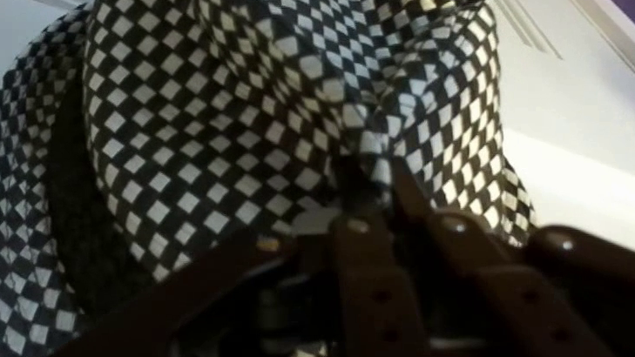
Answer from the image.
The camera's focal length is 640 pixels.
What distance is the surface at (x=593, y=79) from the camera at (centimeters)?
64.5 centimeters.

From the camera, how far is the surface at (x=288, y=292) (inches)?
4.8 inches.

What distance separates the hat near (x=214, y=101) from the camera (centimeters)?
20.2 centimeters.

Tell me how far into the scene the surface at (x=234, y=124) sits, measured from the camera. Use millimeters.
199 millimeters.

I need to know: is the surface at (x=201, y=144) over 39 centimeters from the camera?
No.

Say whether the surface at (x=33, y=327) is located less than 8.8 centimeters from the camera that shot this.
No.

